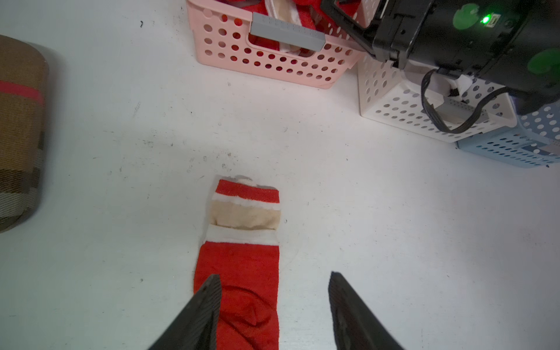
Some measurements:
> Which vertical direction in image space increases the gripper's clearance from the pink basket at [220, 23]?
Down.
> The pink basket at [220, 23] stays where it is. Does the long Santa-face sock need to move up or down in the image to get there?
Up.
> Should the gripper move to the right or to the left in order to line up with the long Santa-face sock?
Left.
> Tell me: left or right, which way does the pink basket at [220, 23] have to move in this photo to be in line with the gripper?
Right.
